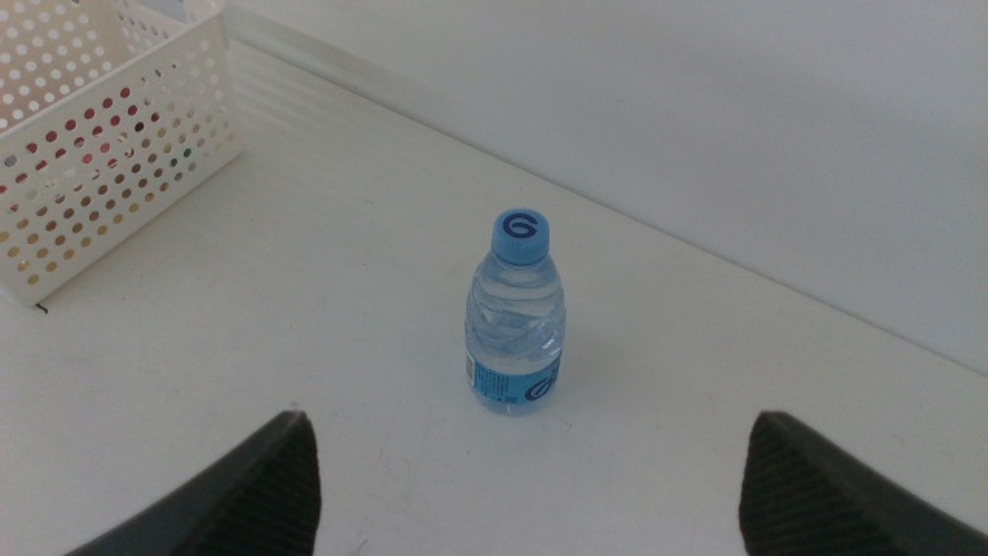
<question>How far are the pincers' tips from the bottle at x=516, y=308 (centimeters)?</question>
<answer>28.6 centimeters</answer>
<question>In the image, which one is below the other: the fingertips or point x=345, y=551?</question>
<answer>point x=345, y=551</answer>
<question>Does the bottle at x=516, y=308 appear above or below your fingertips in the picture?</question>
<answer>above</answer>
